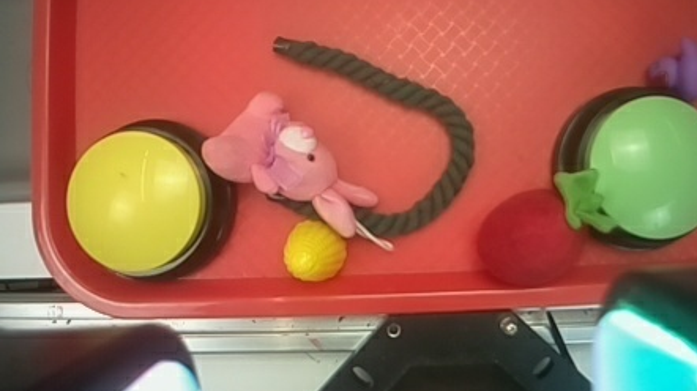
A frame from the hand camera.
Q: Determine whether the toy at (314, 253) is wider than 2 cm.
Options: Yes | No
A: Yes
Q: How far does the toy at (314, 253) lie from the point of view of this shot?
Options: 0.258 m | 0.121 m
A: 0.258 m
